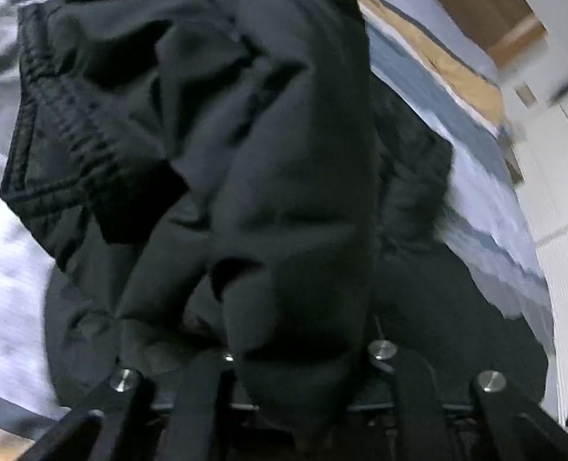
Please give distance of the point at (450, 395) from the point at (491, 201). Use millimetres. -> Somewhere around 971 millimetres.
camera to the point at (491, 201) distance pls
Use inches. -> Its depth is about 34.3 inches.
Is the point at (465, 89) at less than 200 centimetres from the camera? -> Yes
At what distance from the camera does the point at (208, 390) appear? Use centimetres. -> It's roughly 7.1 centimetres from the lens.
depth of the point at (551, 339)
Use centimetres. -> The camera is 80.3 centimetres from the point at (551, 339).
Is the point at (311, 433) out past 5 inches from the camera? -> No
